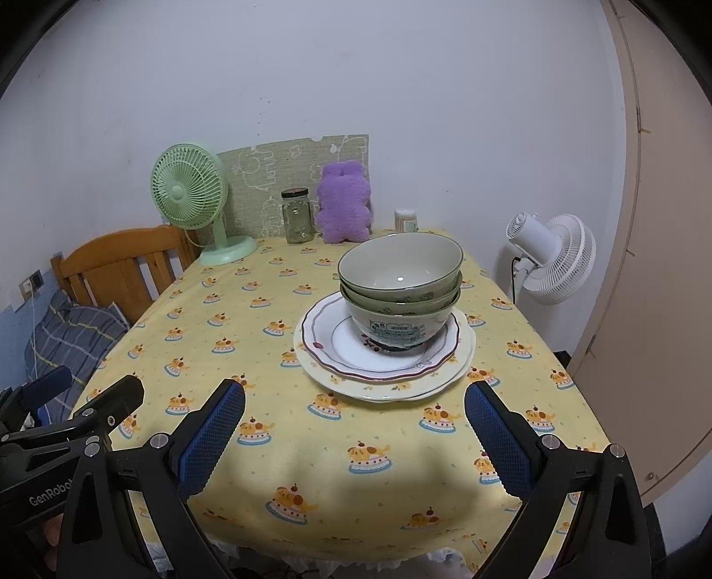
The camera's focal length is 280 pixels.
If the green fan at [189, 185] and the purple plush toy swapped places, would the green fan at [189, 185] end up farther right in the picture? yes
Between the purple plush toy and the white fan at [560, 248], which would max() with key set to pixel x return, the white fan at [560, 248] or the purple plush toy? the white fan
Told to pick the object farther right in the photo, which should the robot choose: the green fan at [189, 185] or the white fan at [560, 248]? the white fan
